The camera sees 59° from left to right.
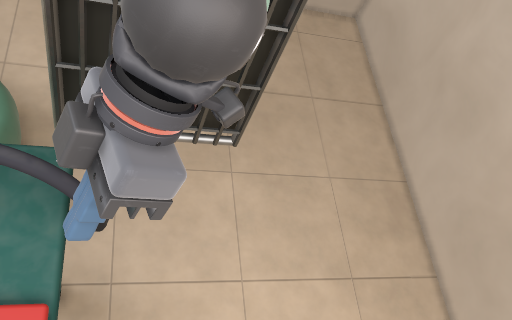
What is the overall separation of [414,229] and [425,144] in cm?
37.9

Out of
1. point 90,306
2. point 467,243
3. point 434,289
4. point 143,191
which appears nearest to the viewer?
point 143,191

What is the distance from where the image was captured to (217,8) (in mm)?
243

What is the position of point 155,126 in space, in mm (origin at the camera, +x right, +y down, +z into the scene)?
(-64, -21, 290)

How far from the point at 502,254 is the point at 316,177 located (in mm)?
760

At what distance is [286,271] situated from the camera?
1.72 metres

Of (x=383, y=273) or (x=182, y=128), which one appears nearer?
(x=182, y=128)

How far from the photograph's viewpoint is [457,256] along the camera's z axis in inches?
71.07

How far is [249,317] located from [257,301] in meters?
0.06

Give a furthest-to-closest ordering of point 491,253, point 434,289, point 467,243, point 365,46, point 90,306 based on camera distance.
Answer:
1. point 365,46
2. point 434,289
3. point 467,243
4. point 491,253
5. point 90,306

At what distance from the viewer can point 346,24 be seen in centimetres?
263.8

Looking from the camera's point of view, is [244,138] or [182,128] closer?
[182,128]

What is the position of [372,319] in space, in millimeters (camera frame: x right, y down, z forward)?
(439, 601, 1721)

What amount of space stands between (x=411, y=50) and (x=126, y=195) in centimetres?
211.4

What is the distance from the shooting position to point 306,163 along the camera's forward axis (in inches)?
79.40

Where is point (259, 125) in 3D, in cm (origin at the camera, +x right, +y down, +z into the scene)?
(1.6, -15.5, 205.0)

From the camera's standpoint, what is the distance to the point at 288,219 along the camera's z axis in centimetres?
183.9

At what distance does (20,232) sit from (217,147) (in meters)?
1.17

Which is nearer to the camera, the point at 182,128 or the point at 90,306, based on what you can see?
the point at 182,128

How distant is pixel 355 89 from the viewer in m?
2.37

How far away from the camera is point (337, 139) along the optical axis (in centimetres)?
214.7

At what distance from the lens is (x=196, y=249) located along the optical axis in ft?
5.44

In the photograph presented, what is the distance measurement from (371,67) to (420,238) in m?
0.99
